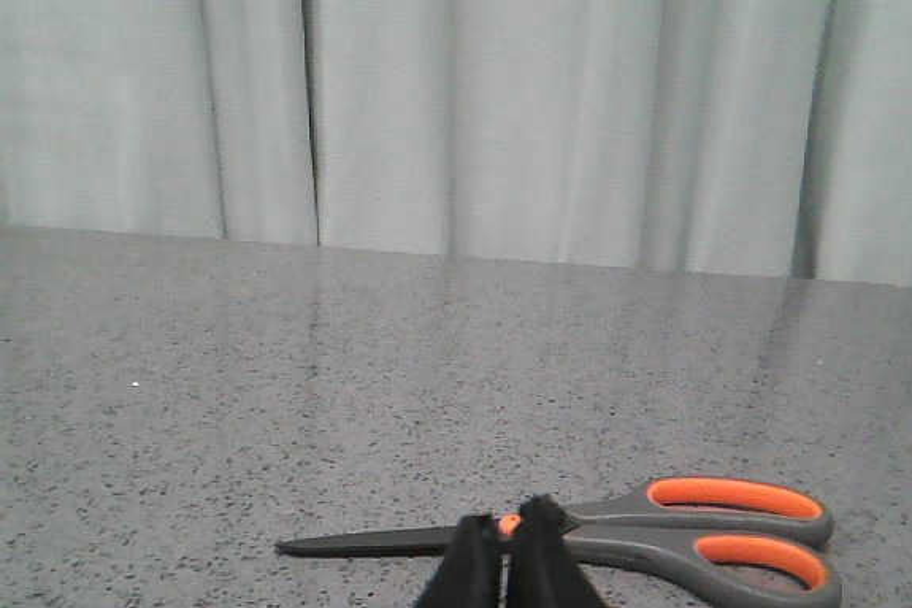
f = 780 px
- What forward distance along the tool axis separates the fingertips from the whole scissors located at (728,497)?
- 6.8in
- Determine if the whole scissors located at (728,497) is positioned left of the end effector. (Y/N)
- N
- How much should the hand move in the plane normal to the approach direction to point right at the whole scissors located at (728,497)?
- 3.6in right; 3.7in down
